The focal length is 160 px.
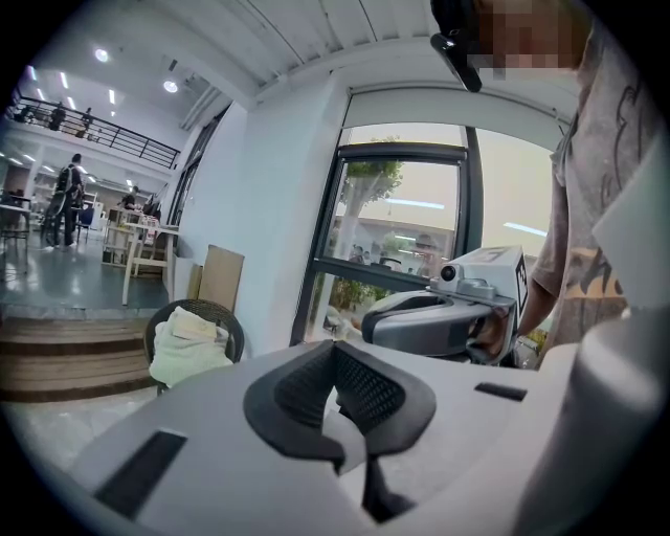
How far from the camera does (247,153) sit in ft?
3.69

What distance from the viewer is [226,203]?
116.7 cm

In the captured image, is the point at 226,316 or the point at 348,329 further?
the point at 348,329

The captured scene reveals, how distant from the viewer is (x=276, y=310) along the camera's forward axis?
87.1 cm

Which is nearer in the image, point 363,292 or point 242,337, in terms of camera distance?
point 242,337

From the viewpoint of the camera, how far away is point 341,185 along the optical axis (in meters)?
1.04

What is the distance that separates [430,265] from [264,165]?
1267mm

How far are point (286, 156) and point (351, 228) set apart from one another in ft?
2.10

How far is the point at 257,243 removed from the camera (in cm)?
91.7

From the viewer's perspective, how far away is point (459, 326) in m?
0.09

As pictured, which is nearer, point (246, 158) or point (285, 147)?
point (285, 147)

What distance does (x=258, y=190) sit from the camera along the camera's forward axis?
97.3 cm

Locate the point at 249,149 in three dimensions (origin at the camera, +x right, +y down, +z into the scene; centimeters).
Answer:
(-74.2, -103.4, 112.4)

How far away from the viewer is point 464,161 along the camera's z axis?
0.67m

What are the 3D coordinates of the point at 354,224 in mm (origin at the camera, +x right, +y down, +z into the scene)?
(135, -262, 991)

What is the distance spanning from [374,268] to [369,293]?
19.6cm

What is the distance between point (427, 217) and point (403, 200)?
17.5 centimetres
